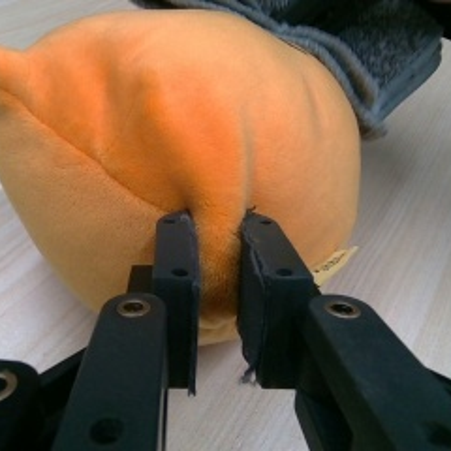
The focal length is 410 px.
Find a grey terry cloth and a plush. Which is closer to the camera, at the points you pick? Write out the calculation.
Grey terry cloth: at (373, 38), depth ~ 17.5 cm
Plush: at (160, 113), depth ~ 8.9 cm
Depths: 8.9 < 17.5
Closer: plush
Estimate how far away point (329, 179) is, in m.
0.116
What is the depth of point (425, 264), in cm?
20.5
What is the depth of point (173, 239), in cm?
8.7
